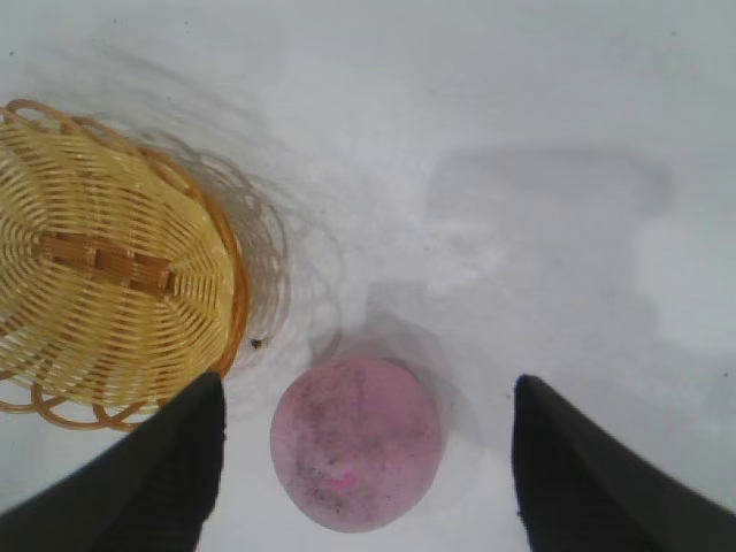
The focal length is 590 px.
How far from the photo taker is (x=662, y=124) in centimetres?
21.0

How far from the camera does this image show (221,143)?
0.257 m

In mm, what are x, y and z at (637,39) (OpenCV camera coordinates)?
(95, -80, 212)

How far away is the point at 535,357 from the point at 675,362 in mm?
48

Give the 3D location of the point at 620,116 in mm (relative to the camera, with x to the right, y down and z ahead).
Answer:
(89, -53, 214)

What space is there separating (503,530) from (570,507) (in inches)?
6.03

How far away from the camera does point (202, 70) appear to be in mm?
259

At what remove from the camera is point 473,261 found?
22.9 centimetres

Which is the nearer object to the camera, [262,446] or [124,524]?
[124,524]

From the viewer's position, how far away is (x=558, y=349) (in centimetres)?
22.1

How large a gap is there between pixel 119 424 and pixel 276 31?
174 millimetres

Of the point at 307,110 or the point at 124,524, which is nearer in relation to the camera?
the point at 124,524

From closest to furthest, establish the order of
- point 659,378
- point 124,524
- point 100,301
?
point 124,524, point 659,378, point 100,301

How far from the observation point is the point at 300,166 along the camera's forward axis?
24.7 cm

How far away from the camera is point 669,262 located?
0.690 ft

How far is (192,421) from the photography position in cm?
10.0

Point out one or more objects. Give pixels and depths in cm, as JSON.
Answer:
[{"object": "basket", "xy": [108, 299], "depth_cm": 26.2}, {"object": "peach", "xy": [358, 443], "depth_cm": 19.7}]

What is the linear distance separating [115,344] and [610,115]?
220mm
